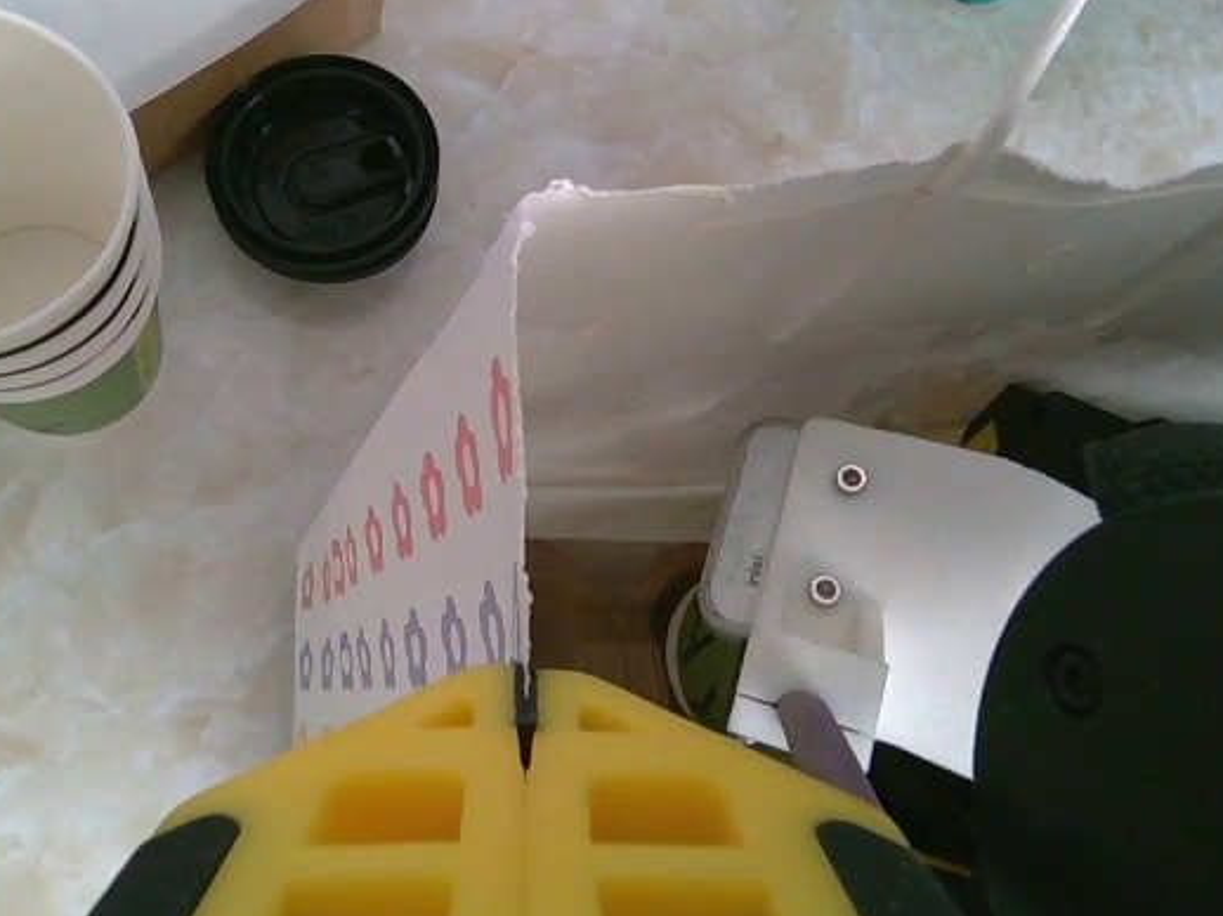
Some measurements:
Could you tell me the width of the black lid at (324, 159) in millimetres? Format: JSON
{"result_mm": 88}

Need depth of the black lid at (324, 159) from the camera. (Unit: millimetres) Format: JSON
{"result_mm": 376}

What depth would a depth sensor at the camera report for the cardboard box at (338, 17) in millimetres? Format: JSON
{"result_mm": 379}

